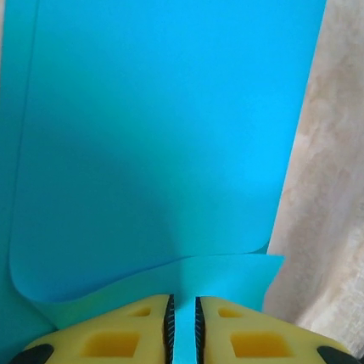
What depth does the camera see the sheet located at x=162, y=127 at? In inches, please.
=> That's 3.1 inches.
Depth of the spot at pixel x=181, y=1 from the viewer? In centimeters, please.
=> The spot at pixel x=181, y=1 sits about 7.3 centimeters away.
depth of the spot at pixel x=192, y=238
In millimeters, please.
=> About 96 millimeters from the camera.
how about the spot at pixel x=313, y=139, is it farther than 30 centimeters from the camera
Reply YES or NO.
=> NO
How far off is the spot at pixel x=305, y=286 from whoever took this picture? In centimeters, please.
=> Looks like 17.9 centimeters.
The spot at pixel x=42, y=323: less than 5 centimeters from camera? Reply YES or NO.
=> NO
